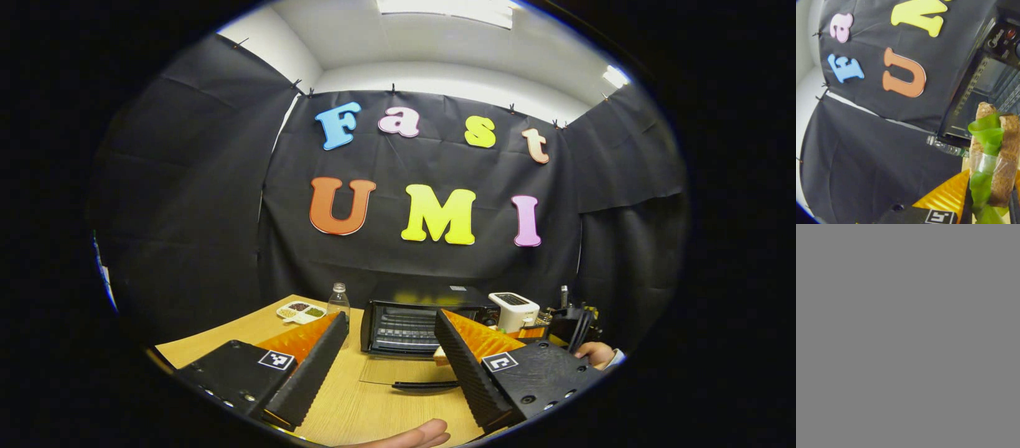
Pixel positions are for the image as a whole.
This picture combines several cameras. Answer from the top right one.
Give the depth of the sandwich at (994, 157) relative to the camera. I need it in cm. Around 8.3 cm.
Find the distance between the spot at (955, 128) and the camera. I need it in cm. 38.2 cm, roughly.
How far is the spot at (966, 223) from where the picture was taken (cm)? Maybe 6.1 cm.
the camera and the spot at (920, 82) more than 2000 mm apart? no
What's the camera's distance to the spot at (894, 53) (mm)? Roughly 842 mm.
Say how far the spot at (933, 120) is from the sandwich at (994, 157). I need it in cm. Approximately 105.5 cm.
